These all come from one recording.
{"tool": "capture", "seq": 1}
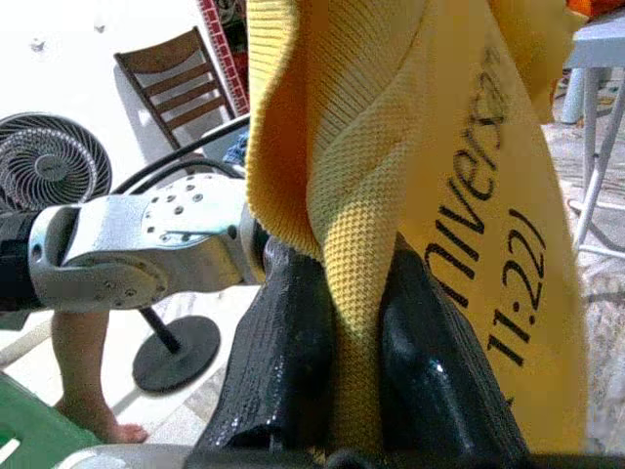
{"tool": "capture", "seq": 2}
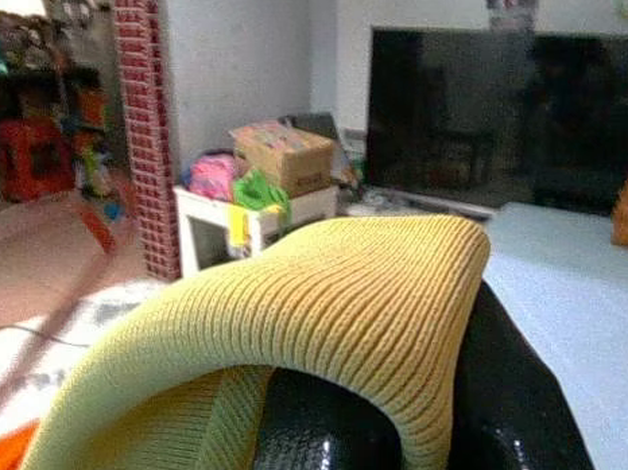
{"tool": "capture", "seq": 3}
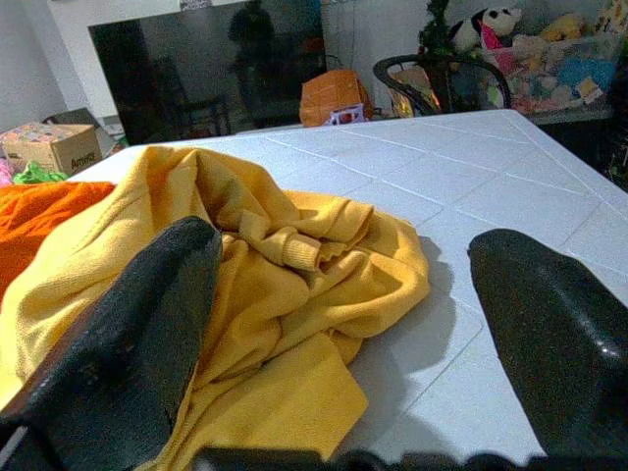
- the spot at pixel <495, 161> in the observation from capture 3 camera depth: 19.8 inches
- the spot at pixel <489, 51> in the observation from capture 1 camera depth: 7.4 inches
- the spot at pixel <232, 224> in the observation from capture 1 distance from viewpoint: 8.1 inches
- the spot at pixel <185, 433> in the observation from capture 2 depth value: 3.3 inches
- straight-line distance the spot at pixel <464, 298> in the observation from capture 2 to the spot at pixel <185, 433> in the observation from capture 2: 1.9 inches
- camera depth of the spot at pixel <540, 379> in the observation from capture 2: 2.6 inches
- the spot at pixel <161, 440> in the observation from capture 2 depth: 3.4 inches
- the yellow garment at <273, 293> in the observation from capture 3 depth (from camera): 8.1 inches
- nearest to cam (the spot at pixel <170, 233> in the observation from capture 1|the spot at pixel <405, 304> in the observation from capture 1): the spot at pixel <405, 304> in the observation from capture 1
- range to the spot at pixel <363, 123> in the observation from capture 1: 2.7 inches
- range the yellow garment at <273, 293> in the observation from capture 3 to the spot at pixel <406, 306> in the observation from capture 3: 3.4 inches
